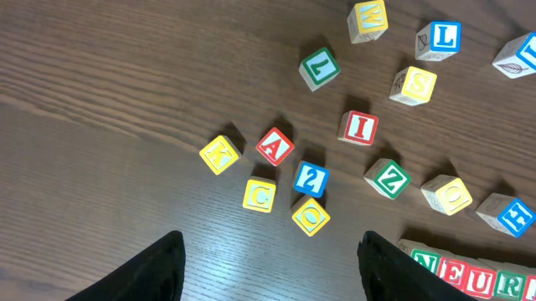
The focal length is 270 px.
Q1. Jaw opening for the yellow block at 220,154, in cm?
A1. 3.3

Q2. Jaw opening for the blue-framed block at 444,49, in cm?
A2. 3.0

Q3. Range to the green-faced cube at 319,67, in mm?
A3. 274

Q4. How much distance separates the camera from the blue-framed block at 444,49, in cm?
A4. 27.2

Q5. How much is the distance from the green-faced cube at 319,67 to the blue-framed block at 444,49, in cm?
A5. 12.7

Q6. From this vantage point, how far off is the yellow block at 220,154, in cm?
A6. 27.6

